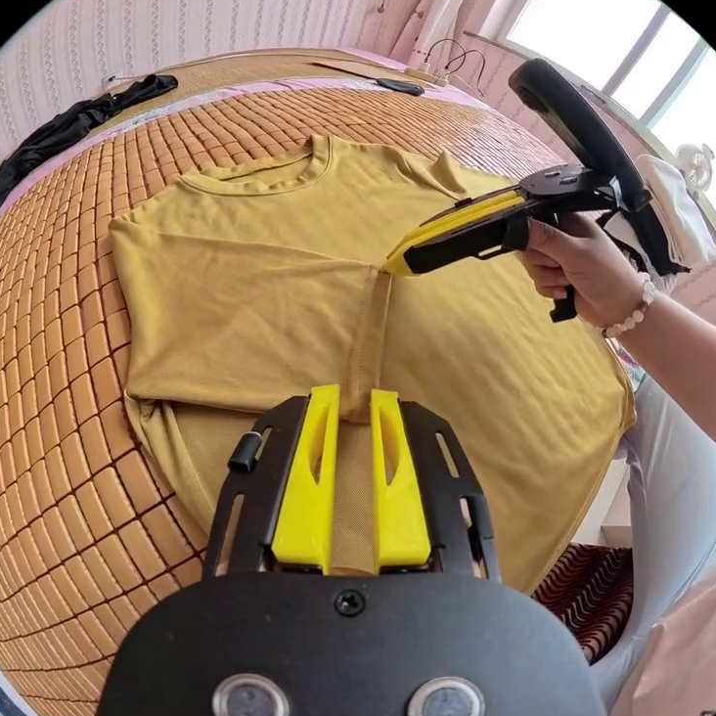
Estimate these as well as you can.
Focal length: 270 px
Is the spot at (255,384) less than 0.39 meters away from where the picture was taken? (yes/no) Yes.
Please tell me the depth of the spot at (300,224) as seen from the camera. Measure in metres. 0.259 meters.
How far is it from the spot at (567,421) over to the spot at (407,306) (metres)? 0.204 meters.
